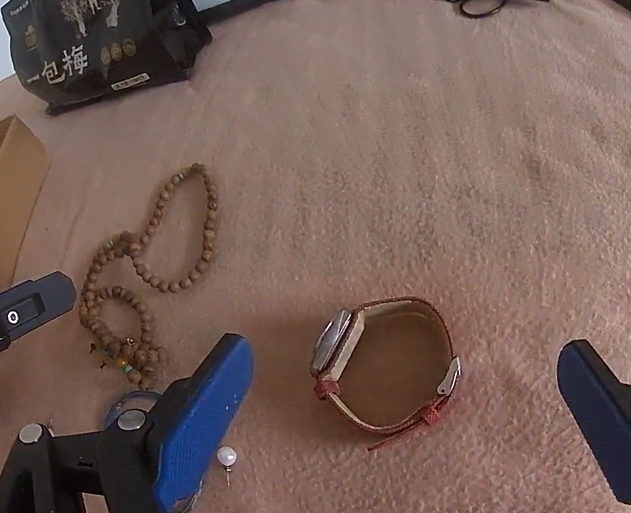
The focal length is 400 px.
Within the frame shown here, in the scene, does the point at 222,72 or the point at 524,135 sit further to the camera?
the point at 222,72

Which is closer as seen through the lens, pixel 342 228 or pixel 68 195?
pixel 342 228

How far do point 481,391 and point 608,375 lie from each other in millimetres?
78

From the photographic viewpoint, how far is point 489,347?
157mm

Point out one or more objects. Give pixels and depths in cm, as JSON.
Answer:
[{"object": "black snack bag", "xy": [91, 18], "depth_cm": 27.9}, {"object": "red-brown strap", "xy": [389, 369], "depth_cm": 16.6}, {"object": "pearl earring", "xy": [228, 456], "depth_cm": 16.4}]

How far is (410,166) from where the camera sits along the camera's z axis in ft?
0.68

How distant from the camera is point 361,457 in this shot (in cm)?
15.3

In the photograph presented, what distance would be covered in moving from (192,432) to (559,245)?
17.0cm

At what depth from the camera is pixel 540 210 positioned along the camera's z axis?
17.5 cm

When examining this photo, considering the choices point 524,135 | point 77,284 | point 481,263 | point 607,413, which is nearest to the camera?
point 607,413

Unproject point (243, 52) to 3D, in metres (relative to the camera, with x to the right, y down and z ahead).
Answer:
(-0.069, -0.172, 0.312)

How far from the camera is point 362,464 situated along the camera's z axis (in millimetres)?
152

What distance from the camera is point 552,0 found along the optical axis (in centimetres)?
25.1

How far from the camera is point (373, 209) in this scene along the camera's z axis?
203 millimetres

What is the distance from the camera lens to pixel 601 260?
154 millimetres

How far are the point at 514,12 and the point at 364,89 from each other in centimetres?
15.2

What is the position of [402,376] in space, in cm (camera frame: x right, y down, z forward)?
(3.5, 5.1, 16.3)

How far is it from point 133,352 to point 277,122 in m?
0.17
